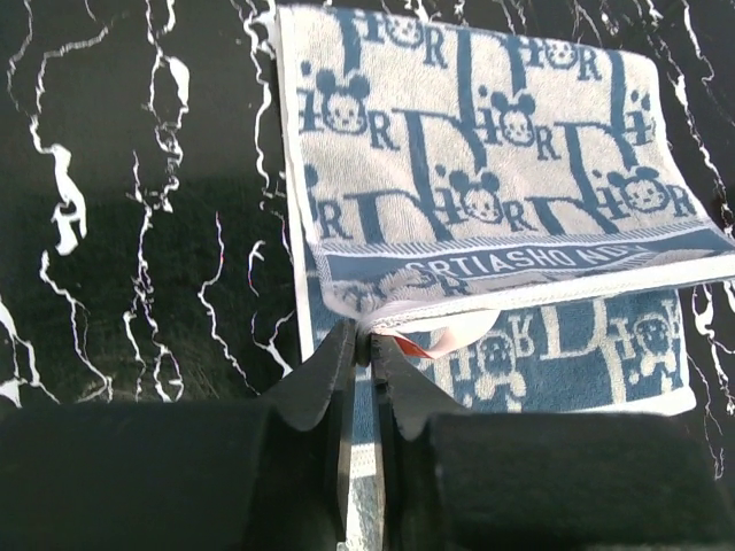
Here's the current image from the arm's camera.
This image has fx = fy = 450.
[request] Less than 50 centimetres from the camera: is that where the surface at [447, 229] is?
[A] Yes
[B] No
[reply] [A]
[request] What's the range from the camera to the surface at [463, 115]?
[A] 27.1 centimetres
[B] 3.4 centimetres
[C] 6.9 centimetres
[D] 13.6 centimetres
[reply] [A]
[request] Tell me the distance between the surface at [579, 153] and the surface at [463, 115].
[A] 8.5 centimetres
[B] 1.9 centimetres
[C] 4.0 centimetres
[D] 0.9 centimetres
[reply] [A]
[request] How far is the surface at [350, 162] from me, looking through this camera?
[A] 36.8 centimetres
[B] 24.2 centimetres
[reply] [B]
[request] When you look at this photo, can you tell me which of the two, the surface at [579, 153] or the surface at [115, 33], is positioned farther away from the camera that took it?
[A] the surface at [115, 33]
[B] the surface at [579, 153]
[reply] [B]
